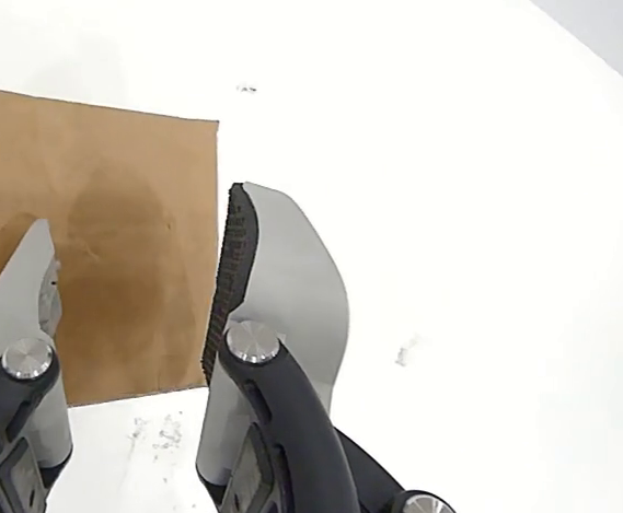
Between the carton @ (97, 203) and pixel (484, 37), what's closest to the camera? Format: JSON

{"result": "carton @ (97, 203)"}

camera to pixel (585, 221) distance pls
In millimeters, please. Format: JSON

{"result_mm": 378}

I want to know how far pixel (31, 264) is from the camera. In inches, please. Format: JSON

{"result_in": 4}

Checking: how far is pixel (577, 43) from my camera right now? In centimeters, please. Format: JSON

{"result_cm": 38}

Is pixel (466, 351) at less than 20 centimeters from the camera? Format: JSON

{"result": false}

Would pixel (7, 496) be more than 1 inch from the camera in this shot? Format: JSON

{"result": true}

